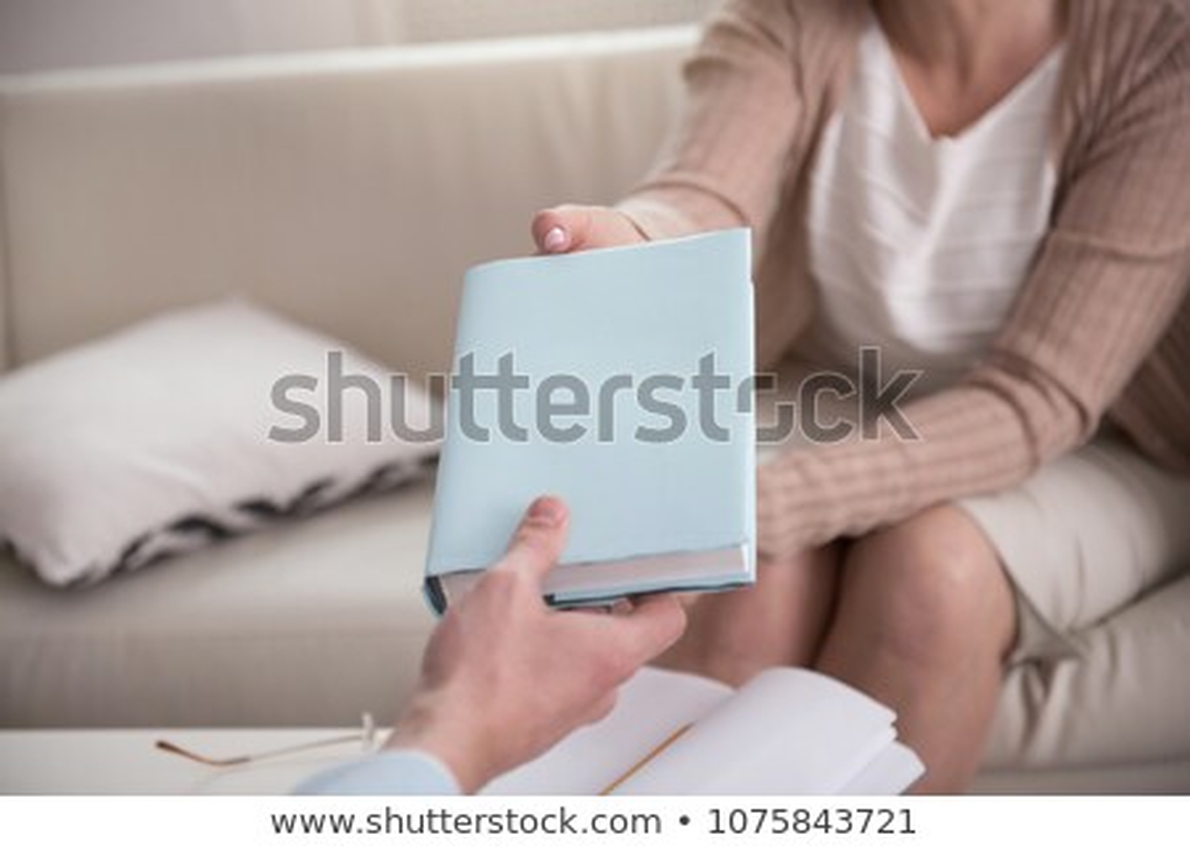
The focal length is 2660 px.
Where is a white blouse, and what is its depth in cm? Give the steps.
Location: (924, 220)
Edges: (881, 368), (1053, 51)
Size in pixels = sqrt((1053 - 881)^2 + (368 - 51)^2) = 361 px
Actual size ≈ 28.5 cm
Distance from the camera = focal length * actual size / size in pixels = 2660 * 28.5 / 361 = 210.0 cm
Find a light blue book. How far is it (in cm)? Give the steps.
Location: (604, 419)
Edges: (548, 599), (678, 239)
Size in pixels = sqrt((678 - 548)^2 + (599 - 239)^2) = 383 px
Actual size ≈ 22.8 cm
Distance from the camera = focal length * actual size / size in pixels = 2660 * 22.8 / 383 = 158.3 cm
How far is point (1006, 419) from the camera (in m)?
1.952
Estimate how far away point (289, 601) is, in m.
2.150
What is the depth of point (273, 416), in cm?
234.2
